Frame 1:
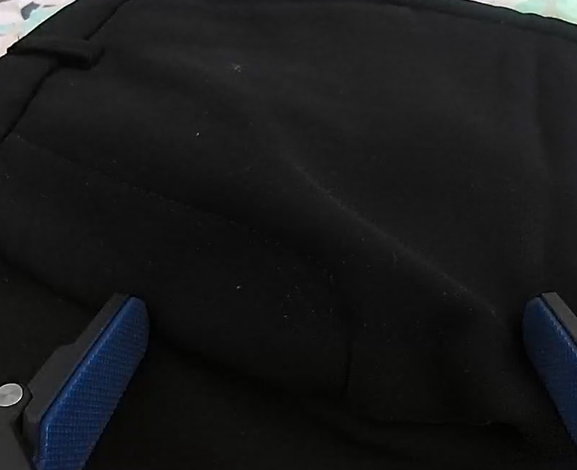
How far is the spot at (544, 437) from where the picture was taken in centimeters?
8.7 centimeters

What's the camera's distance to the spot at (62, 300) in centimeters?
11.0 centimeters

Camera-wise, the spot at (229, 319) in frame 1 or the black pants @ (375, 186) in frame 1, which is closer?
The spot at (229, 319) in frame 1

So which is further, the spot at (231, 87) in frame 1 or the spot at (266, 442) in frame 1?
The spot at (231, 87) in frame 1

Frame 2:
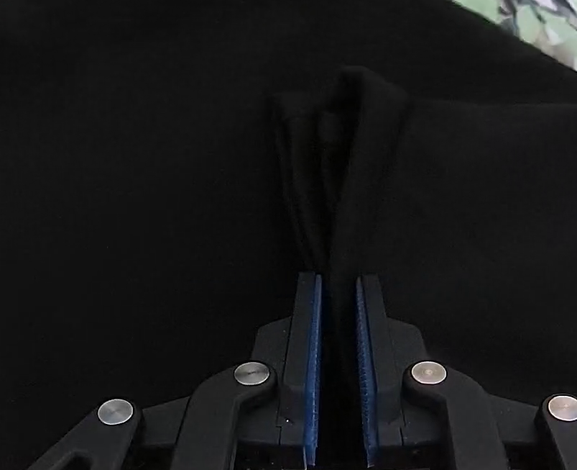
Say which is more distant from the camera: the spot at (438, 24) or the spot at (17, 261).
The spot at (438, 24)

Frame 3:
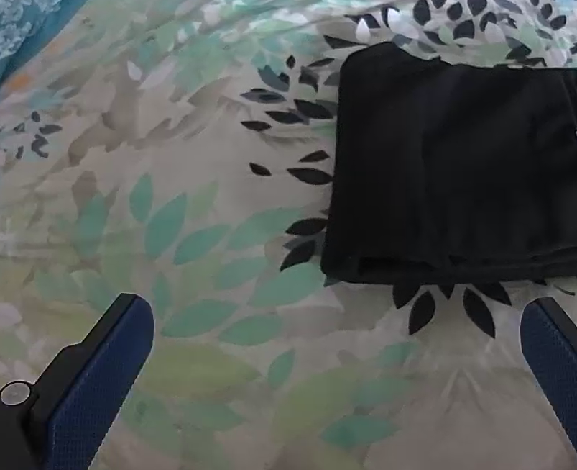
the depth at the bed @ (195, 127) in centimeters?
43.0 centimeters

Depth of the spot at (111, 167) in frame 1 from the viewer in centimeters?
11.5 centimeters

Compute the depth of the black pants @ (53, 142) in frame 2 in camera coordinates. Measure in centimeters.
13.2 centimeters

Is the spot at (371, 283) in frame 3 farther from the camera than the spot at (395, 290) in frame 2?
Yes

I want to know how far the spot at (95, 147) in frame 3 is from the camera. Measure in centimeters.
43.7 centimeters

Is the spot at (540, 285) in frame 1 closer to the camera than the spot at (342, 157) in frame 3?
Yes

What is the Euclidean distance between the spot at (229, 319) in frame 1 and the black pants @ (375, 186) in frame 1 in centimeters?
5.4 centimeters

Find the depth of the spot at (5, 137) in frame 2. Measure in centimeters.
12.9 centimeters

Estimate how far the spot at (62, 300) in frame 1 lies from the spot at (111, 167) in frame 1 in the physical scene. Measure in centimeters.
3.9 centimeters

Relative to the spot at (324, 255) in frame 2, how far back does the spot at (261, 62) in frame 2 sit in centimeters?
2.1 centimeters

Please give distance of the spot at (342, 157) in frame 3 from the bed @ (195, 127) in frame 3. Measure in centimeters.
17.0 centimeters

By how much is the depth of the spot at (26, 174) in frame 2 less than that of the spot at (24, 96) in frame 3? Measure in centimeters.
37.4 centimeters

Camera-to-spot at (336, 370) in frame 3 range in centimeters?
28.3 centimeters

